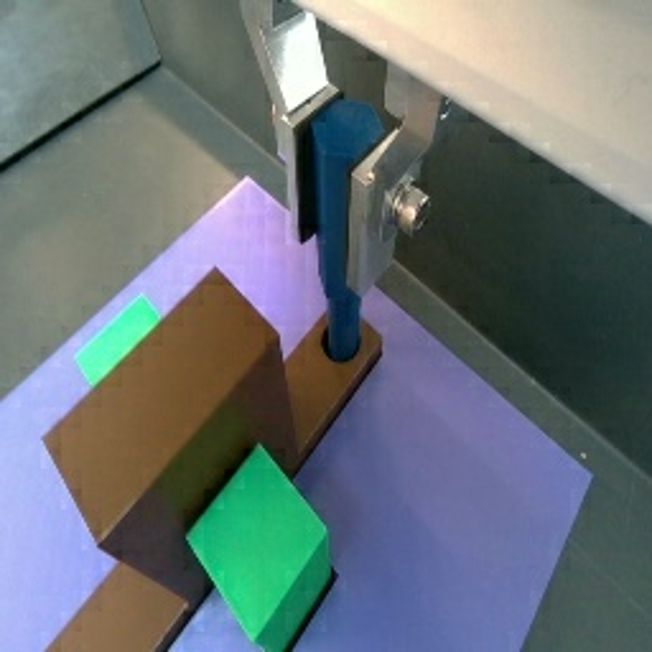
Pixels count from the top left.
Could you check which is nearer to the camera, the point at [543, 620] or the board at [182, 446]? the board at [182, 446]
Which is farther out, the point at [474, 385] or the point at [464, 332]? the point at [464, 332]
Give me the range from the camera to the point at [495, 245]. 243 millimetres
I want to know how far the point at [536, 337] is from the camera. 244 millimetres
